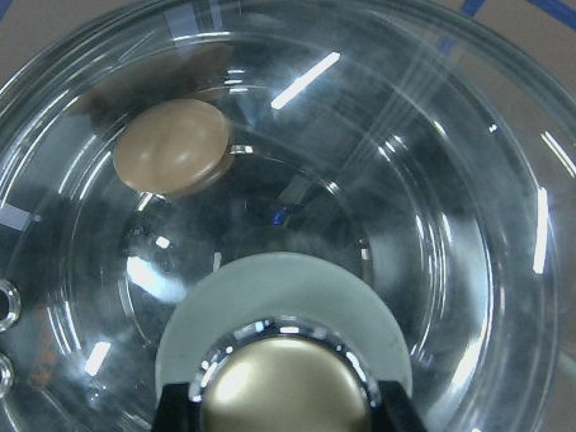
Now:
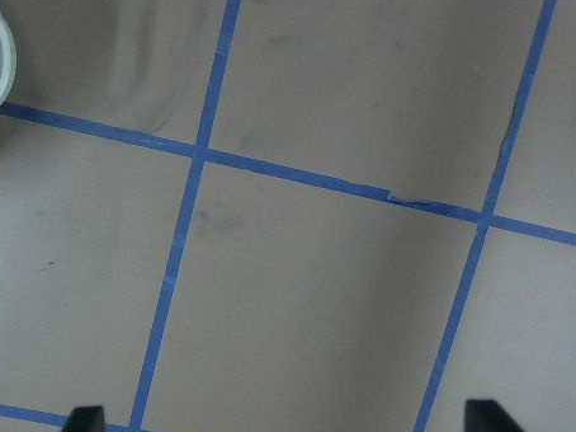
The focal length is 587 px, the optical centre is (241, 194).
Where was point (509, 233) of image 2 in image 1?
out of view
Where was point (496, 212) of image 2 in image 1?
out of view
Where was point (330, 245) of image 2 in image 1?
out of view
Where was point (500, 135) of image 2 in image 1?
out of view
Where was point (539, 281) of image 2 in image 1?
out of view
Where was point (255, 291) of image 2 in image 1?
out of view
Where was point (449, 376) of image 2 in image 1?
out of view
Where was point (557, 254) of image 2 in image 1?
out of view
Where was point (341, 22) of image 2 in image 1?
out of view
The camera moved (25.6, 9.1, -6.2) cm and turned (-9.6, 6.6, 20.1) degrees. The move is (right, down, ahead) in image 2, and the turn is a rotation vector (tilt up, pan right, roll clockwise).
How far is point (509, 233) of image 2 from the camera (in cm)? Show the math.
Match in image 1: out of view, so can't triangulate
Depth ≈ 47.8 cm
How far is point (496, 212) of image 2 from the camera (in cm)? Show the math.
Match in image 1: out of view, so can't triangulate
Depth ≈ 47.4 cm
